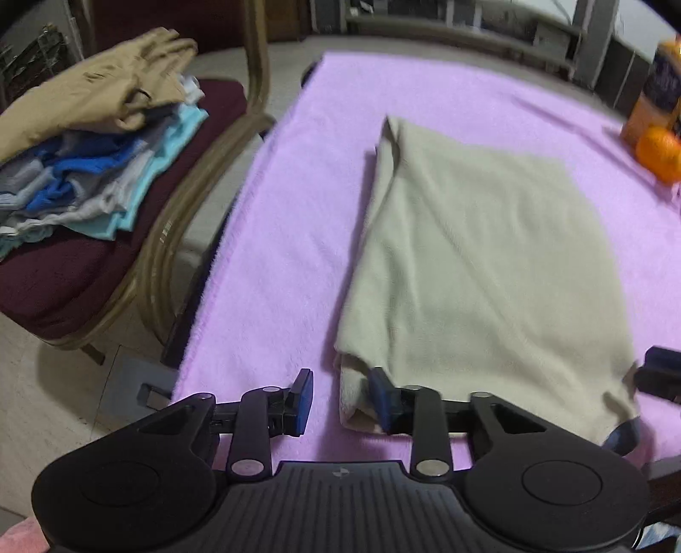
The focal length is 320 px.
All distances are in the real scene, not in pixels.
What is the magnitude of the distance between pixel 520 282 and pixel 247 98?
39.6 centimetres

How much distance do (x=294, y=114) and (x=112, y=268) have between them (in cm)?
26.8

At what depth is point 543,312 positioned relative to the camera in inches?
6.80

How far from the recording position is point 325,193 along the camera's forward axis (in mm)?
258

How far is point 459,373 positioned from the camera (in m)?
0.157

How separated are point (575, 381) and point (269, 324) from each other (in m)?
0.202

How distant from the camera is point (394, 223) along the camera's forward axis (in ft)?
0.651

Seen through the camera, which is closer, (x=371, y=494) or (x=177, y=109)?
(x=371, y=494)

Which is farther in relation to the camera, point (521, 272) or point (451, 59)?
point (451, 59)

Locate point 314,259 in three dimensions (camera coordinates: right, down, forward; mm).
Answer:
(-20, -30, 225)

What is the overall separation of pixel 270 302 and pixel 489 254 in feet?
0.487

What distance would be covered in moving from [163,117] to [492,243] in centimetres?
27.6

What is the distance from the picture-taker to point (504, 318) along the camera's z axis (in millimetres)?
164

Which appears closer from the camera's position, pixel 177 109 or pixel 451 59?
pixel 177 109

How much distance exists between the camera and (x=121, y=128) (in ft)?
0.506

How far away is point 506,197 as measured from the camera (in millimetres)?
217

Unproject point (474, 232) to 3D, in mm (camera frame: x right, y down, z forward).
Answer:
(89, -46, 198)

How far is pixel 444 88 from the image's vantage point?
0.371 meters

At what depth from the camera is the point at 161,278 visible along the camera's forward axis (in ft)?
0.749

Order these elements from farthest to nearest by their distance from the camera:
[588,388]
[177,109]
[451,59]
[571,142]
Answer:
[451,59]
[571,142]
[177,109]
[588,388]

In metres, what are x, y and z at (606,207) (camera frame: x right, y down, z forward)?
(0.298, -0.106, 0.254)

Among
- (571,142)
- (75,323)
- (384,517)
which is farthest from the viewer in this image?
(571,142)

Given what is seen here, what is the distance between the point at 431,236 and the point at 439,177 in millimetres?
57
